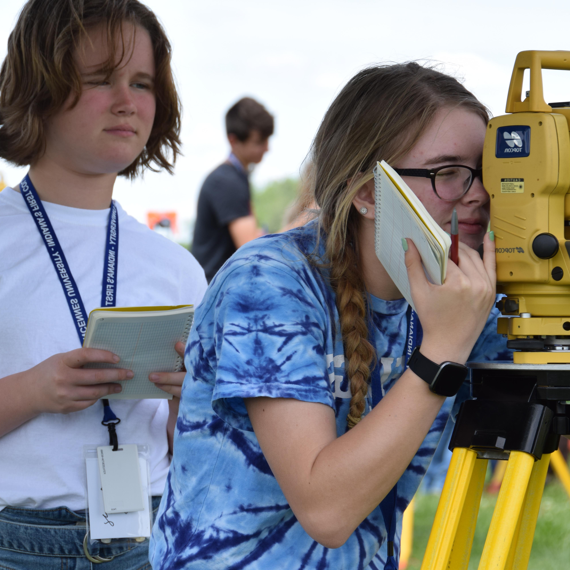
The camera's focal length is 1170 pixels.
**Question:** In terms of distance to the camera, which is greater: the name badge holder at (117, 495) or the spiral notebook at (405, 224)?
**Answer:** I'd go with the name badge holder.

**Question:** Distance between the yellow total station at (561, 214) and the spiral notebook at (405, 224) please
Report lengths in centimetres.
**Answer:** About 19.5 centimetres apart.

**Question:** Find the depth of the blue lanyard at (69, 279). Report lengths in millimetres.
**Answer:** Approximately 1594 millimetres.

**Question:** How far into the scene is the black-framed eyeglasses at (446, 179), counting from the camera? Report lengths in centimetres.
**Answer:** Its depth is about 142.6 centimetres.

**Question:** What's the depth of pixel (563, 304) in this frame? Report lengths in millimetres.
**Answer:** It's about 1348 millimetres away.

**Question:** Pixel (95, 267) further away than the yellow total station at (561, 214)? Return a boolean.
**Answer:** True

